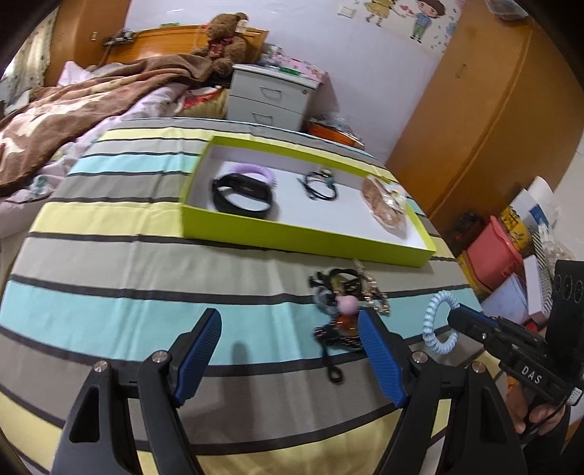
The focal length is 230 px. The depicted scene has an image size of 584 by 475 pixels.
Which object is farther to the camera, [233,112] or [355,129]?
[355,129]

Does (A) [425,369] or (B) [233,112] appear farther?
(B) [233,112]

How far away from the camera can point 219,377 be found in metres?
0.117

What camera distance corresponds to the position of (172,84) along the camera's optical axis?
60.9 centimetres

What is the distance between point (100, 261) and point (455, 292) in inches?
15.91

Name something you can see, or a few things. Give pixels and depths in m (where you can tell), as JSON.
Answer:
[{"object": "lilac coil", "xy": [252, 169], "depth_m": 0.263}, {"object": "lime tray", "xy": [256, 234], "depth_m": 0.178}, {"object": "black band", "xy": [243, 196]}, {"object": "thin black cord", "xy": [321, 185]}]

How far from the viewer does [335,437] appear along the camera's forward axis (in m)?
0.107

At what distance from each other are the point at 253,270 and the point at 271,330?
51mm

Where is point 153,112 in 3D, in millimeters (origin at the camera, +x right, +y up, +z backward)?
(-407, 419, -489)

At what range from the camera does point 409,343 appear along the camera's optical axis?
0.173 metres

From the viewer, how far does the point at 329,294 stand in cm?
17.5

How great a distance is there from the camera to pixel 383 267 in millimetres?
230

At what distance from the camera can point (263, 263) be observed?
0.185 metres

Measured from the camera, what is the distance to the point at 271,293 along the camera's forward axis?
16.9 cm

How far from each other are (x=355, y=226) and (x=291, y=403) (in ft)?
0.670

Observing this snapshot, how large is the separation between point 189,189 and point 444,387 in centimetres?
21.0

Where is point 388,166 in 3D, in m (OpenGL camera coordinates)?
(0.667, 0.566, -1.320)

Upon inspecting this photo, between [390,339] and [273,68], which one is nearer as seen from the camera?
[390,339]
